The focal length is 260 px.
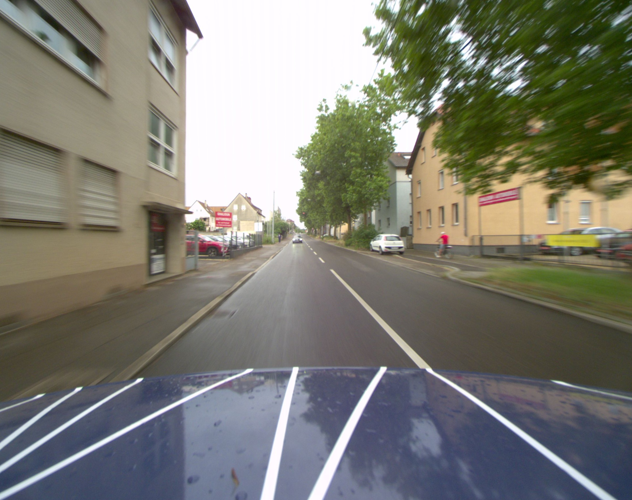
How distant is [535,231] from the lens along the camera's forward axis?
61.3 feet

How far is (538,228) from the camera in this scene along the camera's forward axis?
18.7 meters

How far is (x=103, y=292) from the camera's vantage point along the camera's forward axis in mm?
5562

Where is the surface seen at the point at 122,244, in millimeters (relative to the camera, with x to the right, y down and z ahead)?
(-4855, -127, 6131)

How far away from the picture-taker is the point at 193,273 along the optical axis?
1102cm

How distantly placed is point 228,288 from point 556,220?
872 inches

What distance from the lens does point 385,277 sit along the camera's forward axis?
10.1 meters

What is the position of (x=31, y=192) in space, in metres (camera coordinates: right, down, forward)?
(-4.73, -0.95, 3.91)

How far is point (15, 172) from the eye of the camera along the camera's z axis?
12.1 ft

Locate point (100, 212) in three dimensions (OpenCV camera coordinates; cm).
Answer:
(-482, -84, 541)

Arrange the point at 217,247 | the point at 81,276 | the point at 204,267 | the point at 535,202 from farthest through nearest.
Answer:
the point at 535,202
the point at 217,247
the point at 204,267
the point at 81,276

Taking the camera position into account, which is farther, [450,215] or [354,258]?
[450,215]

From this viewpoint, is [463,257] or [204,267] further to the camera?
[463,257]

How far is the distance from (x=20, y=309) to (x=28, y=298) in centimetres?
20

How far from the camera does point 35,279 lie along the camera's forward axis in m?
4.01

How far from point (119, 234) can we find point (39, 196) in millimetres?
1981

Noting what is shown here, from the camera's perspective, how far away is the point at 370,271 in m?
11.6

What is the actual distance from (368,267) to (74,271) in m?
11.1

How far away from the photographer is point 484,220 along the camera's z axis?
60.4 ft

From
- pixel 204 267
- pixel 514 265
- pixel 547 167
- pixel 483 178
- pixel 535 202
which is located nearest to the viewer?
pixel 547 167

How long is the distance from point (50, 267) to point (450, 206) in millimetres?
22266

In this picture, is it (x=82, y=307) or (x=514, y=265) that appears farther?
(x=514, y=265)

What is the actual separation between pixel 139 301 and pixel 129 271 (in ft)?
3.11
